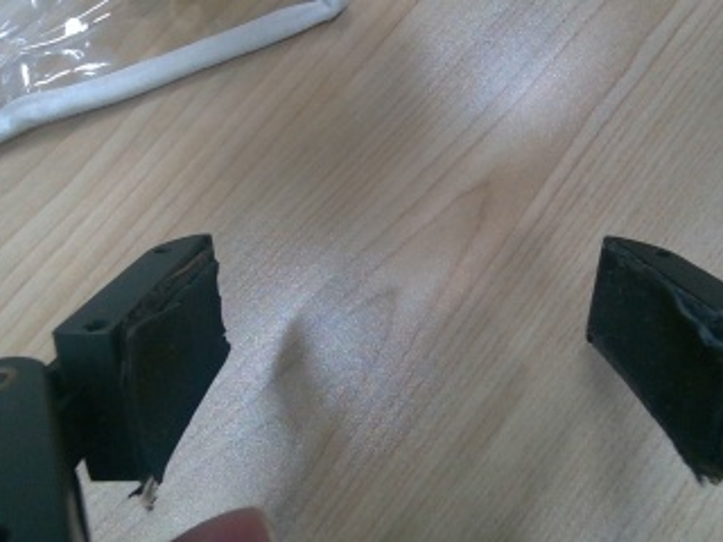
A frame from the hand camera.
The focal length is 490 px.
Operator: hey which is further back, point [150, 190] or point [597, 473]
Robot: Point [150, 190].
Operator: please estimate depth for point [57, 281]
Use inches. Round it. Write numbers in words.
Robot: Six inches.
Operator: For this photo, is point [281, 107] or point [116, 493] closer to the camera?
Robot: Point [116, 493].
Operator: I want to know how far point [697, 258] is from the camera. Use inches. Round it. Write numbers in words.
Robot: Five inches.
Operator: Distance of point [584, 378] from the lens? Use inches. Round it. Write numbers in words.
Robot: Five inches.
